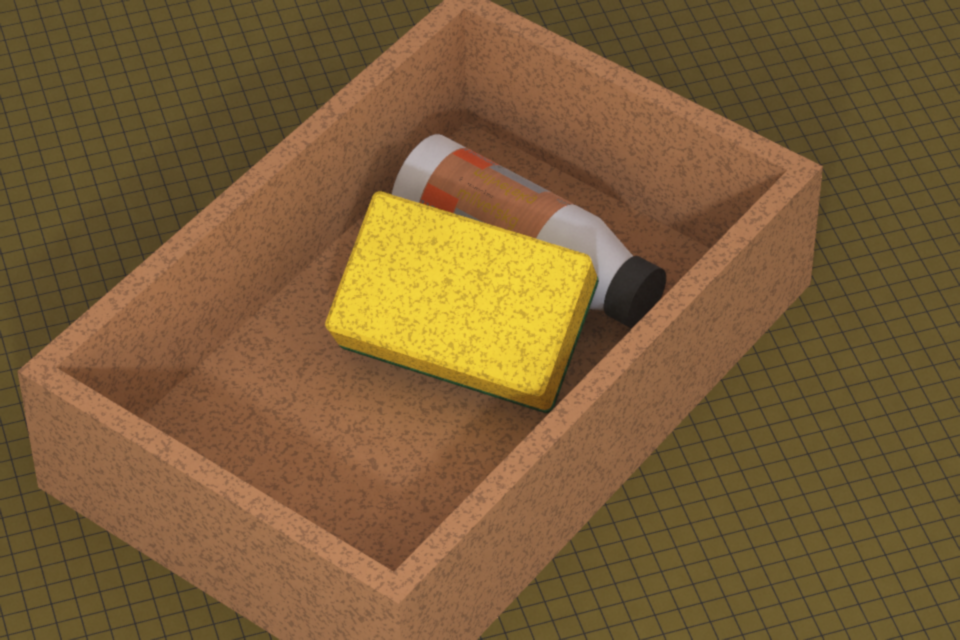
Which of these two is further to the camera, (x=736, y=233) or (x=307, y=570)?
(x=736, y=233)

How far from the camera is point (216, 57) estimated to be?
148.7 cm

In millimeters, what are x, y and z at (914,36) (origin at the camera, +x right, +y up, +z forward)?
(214, 140, 1494)

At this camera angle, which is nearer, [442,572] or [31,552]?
[442,572]

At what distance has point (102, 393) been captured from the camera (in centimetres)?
128.9

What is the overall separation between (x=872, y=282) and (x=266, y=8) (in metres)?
0.343

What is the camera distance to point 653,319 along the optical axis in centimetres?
126.5

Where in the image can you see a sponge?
(463, 301)

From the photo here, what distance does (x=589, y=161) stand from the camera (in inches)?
55.49

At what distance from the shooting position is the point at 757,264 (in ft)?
4.313

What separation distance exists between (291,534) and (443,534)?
0.196ft

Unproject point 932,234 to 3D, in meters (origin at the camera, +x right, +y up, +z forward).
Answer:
(0.209, 0.040, 1.402)

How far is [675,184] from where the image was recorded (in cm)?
138.0

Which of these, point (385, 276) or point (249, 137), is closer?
point (385, 276)

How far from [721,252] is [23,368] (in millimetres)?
298

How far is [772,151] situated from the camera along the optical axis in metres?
1.332

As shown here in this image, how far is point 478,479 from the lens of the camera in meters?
1.300

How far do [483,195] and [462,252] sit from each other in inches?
2.16
